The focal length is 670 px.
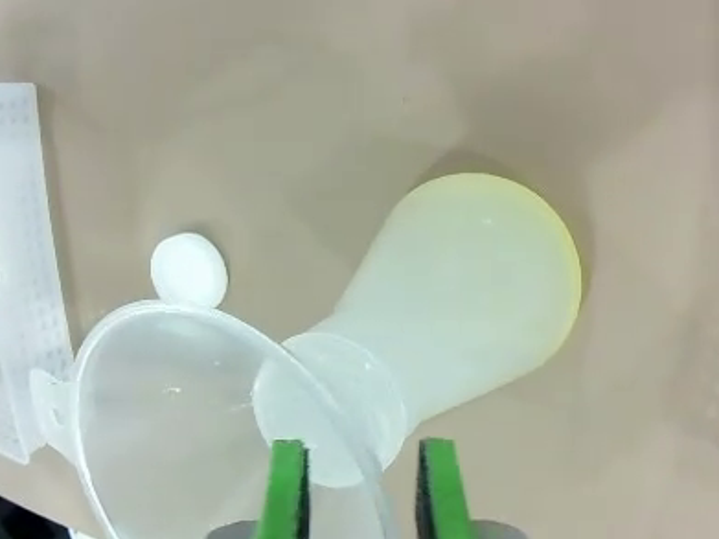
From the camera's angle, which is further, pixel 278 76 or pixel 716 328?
pixel 278 76

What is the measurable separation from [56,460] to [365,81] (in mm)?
453

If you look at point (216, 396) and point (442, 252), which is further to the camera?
point (442, 252)

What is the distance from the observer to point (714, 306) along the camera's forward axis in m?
0.282

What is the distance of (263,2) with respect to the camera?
345 millimetres

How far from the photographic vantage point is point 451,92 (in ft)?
1.031

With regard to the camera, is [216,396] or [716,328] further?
[716,328]

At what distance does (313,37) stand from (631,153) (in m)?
0.173

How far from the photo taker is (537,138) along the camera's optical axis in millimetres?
302

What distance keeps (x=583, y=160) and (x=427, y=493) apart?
218 millimetres

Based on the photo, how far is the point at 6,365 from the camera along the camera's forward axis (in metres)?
0.431

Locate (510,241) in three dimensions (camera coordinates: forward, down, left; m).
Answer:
(0.279, -0.012, -0.065)

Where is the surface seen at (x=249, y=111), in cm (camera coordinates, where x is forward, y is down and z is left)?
(36.7, -9.1, 6.2)

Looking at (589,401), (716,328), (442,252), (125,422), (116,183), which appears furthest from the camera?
(116,183)

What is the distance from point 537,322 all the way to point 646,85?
0.390 feet

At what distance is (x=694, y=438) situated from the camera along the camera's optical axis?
0.986 feet

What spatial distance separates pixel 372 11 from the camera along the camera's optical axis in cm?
32.0

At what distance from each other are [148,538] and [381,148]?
23.1 centimetres

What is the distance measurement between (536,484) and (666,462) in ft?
0.246

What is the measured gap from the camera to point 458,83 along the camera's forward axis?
311 mm

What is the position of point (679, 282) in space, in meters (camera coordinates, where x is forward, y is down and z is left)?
(0.288, 0.005, -0.151)

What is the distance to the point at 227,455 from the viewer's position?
17.4 cm

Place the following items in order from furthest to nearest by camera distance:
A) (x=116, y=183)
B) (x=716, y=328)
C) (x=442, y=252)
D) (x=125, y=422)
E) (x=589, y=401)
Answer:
(x=116, y=183), (x=589, y=401), (x=716, y=328), (x=442, y=252), (x=125, y=422)
